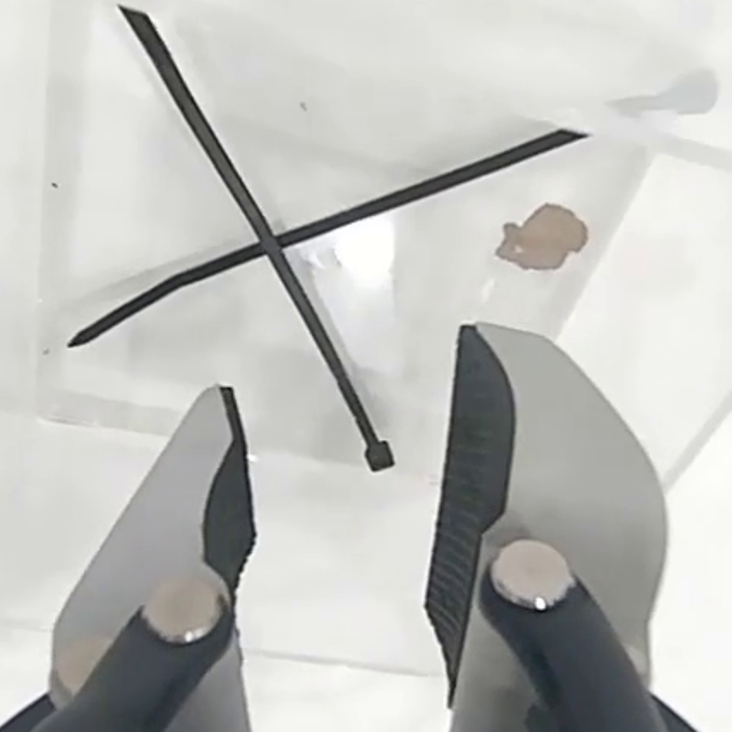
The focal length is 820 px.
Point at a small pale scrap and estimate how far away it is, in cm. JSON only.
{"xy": [549, 235], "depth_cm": 13.7}
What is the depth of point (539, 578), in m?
0.08
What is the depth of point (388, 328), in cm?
14.8
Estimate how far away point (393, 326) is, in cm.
14.8
